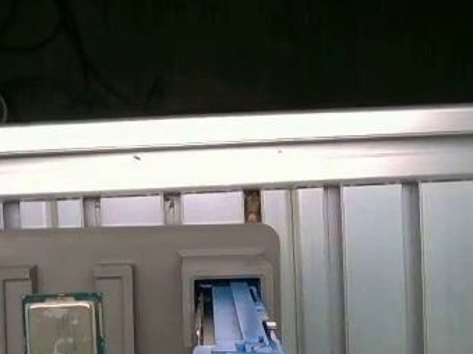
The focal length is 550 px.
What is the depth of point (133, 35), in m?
1.09
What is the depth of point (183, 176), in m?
0.28
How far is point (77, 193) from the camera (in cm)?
27.4
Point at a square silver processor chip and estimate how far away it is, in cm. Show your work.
Position in the image: (59, 322)
Edge pixels: (25, 335), (99, 331)
Span in the image = sqrt((99 - 25)^2 + (335 - 331)^2) = 74 px
Physical span: about 3.4 cm
Distance = focal length * physical span / span in the image = 550 * 3.4 / 74 = 25.3 cm
